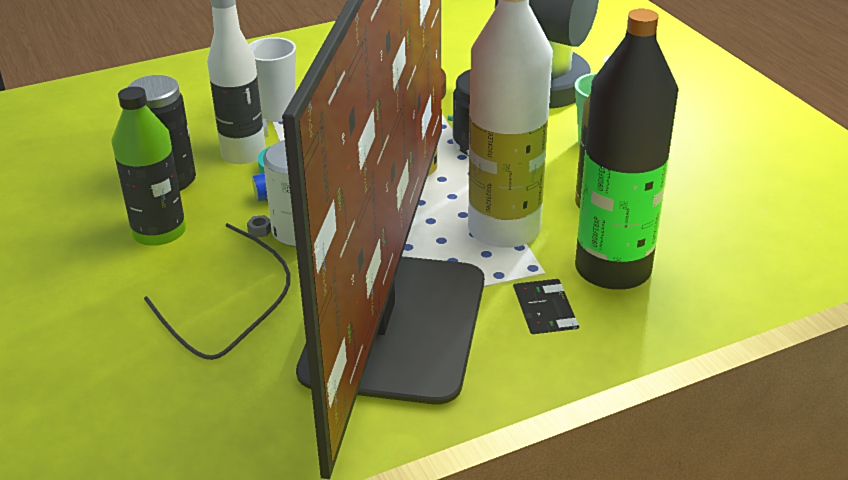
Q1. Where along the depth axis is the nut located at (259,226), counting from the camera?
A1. 50.1 inches

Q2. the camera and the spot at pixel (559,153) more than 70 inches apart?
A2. no

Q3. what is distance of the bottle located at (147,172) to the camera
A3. 47.5 inches

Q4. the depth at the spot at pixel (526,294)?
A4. 46.6 inches

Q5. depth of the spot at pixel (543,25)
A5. 57.0 inches

